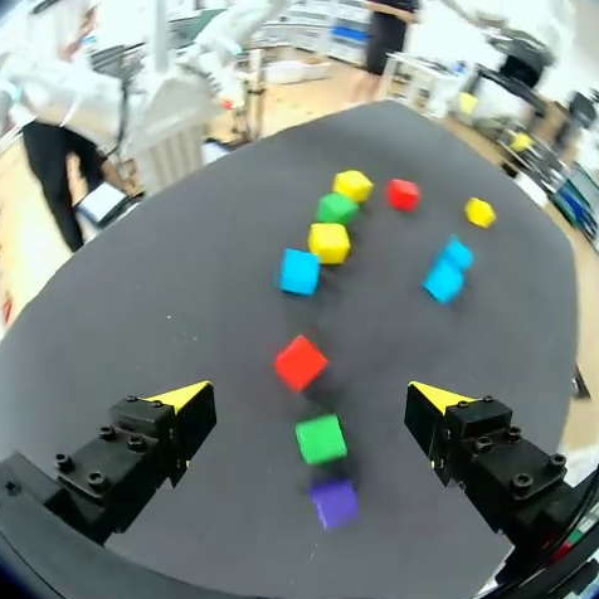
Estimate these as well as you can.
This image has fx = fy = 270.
Would the yellow cube seen at <330, 244> go between two walls 20 millimetres apart? (yes/no)
=> no
Give me the depth of the yellow cube seen at <330, 244>. [mm] Tell me briefly.
=> About 256 millimetres from the camera.
Tell me how far it is between the green cube seen at <321, 443> and the red cube seen at <300, 364>. [mm] Tell me briefly.
=> 63 millimetres or so.
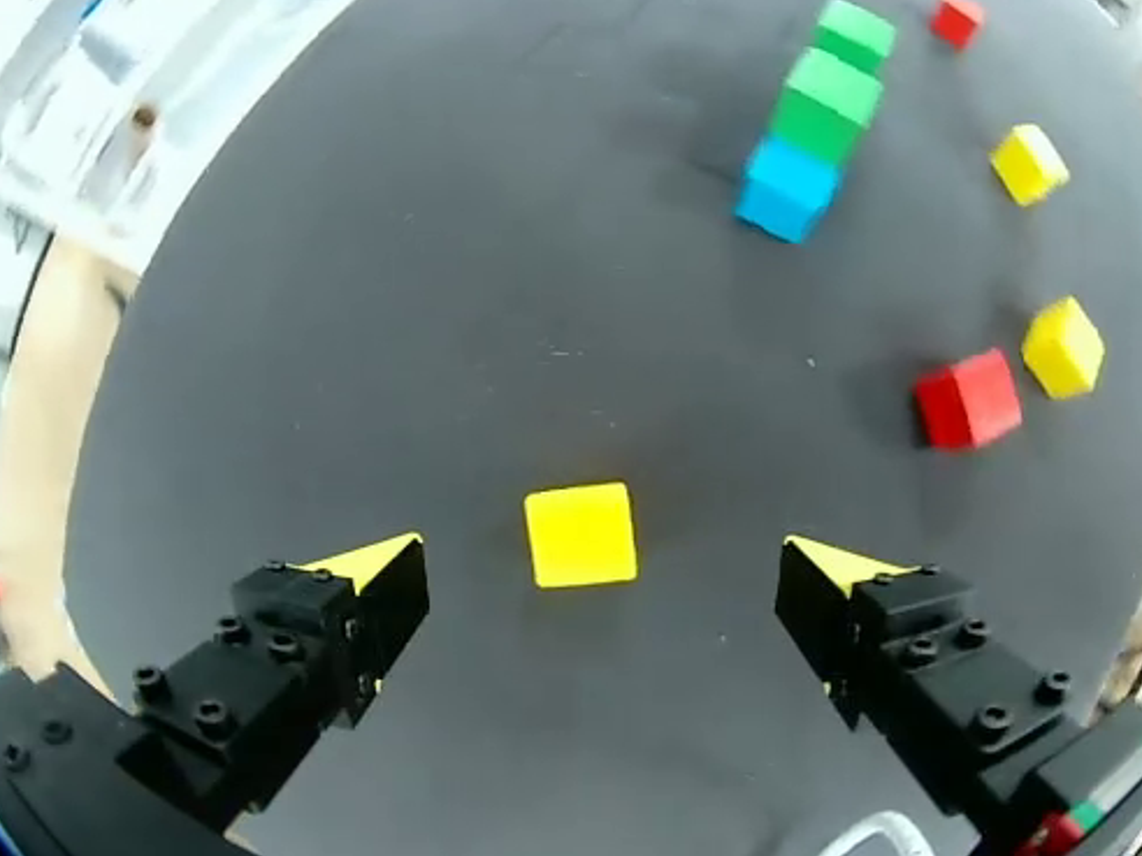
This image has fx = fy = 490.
Give me the depth of the yellow cube seen at <581, 530>. [mm] Tell me briefly.
=> About 145 millimetres from the camera.
Tell me how far it is between the green cube seen at <827, 100> and the red cube seen at <966, 400>. [mm] Tell me briefly.
=> 119 millimetres or so.
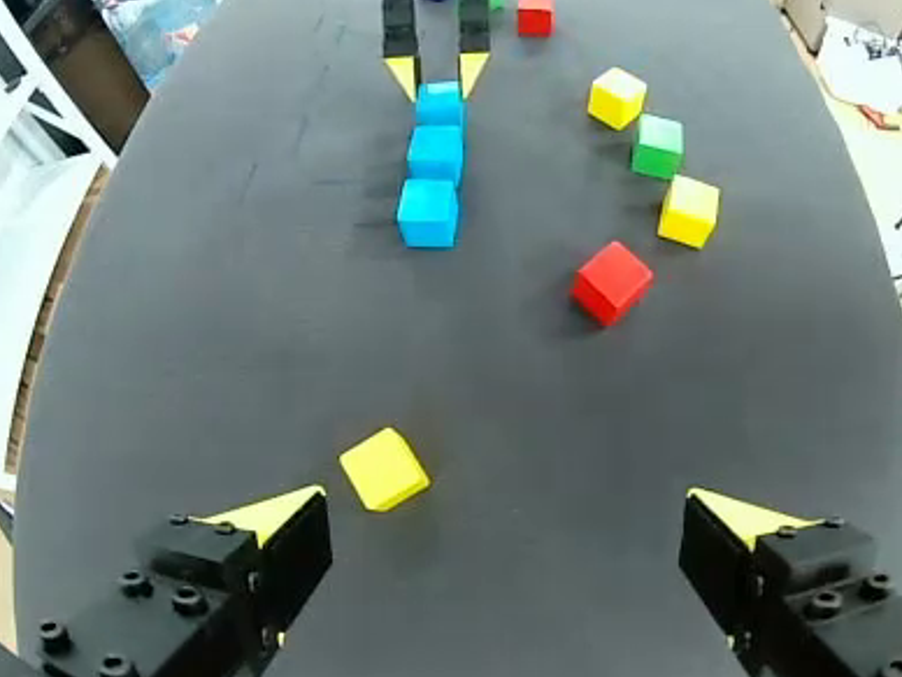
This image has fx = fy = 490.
Give me the depth of the green cube seen at <659, 138>. [mm] Tell me briefly.
=> About 298 millimetres from the camera.
Tell me how far it is between the red cube seen at <612, 278> and the end yellow cube seen at <617, 96>. [mm] Tell me briefly.
=> 147 millimetres or so.
